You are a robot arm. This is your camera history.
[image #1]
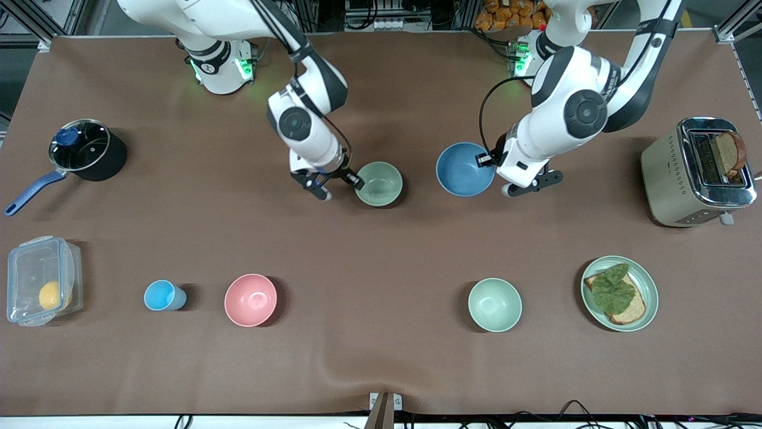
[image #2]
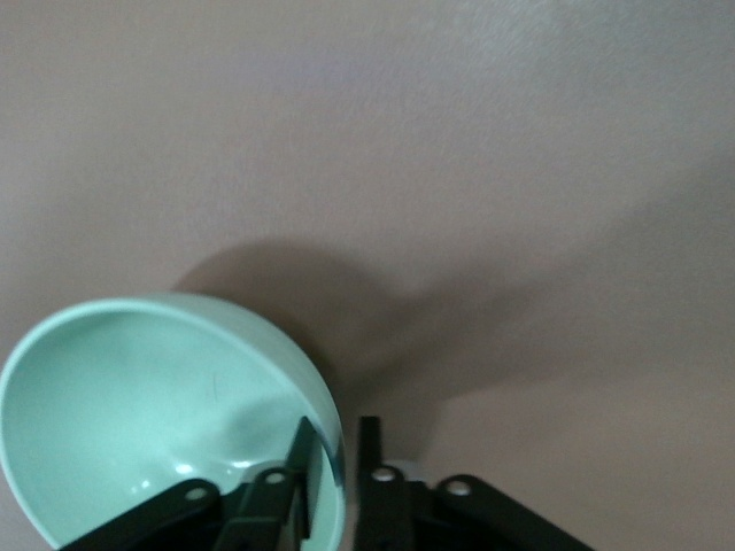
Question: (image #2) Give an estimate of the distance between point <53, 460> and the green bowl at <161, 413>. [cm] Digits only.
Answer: 3.8

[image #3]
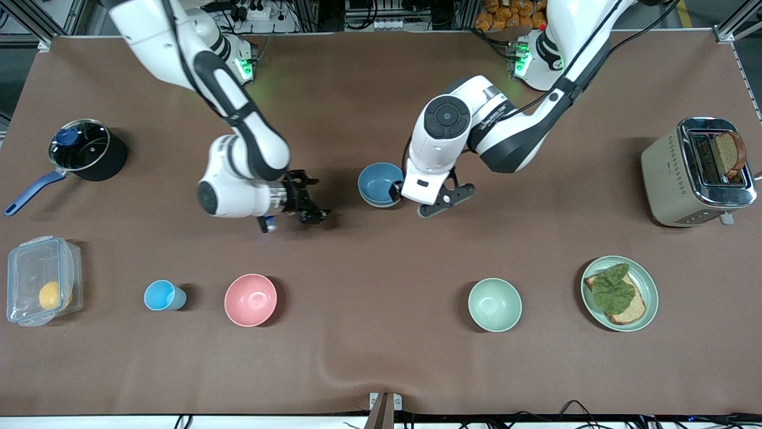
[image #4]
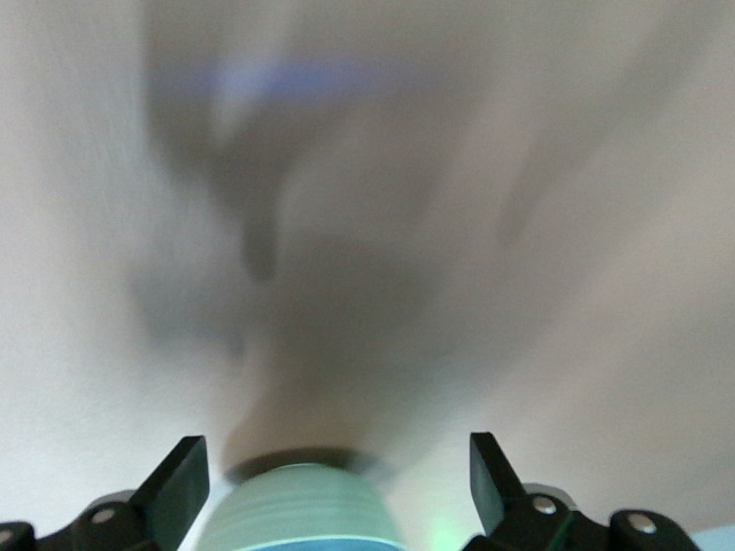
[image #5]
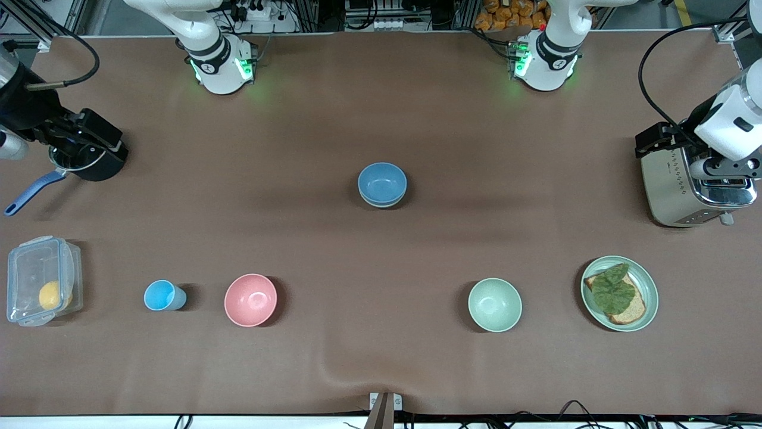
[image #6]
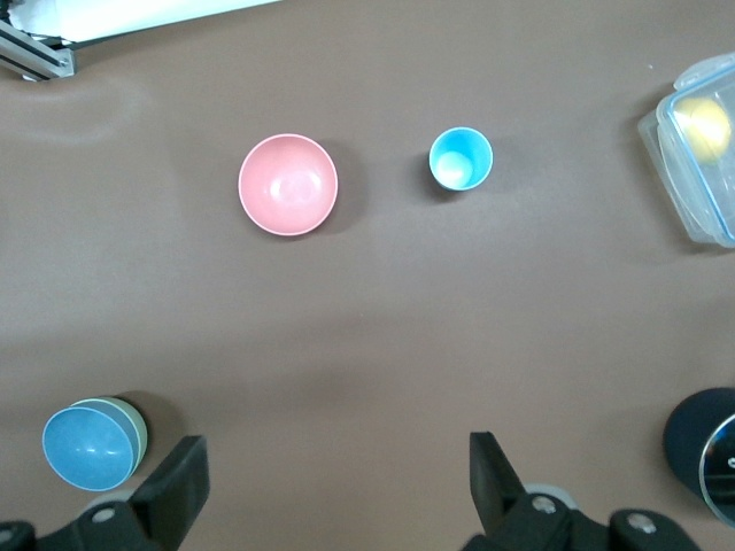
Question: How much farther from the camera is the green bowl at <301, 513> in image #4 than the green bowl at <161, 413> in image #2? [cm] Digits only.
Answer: 5.4

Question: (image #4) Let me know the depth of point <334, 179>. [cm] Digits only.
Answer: 15.7

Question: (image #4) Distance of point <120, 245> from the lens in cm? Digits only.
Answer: 16.2

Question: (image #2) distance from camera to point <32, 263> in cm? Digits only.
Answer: 21.2

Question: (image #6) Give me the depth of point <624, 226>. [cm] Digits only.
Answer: 60.9

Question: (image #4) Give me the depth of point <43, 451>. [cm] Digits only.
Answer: 24.8

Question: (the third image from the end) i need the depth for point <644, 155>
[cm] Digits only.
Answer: 16.8

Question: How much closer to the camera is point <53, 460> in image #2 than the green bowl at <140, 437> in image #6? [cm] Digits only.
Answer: 48.5

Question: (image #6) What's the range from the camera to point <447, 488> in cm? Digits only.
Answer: 65.3

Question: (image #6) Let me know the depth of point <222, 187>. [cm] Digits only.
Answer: 65.5

